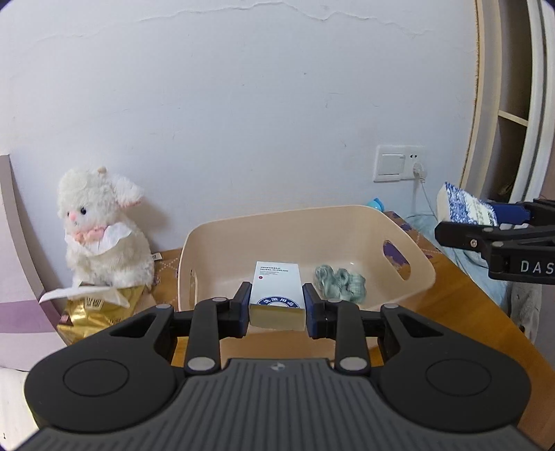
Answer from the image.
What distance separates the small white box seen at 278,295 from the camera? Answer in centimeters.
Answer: 13.4
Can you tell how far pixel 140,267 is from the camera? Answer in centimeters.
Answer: 38.9
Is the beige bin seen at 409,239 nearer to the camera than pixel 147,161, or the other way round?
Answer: beige bin seen at 409,239
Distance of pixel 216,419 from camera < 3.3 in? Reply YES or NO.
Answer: YES
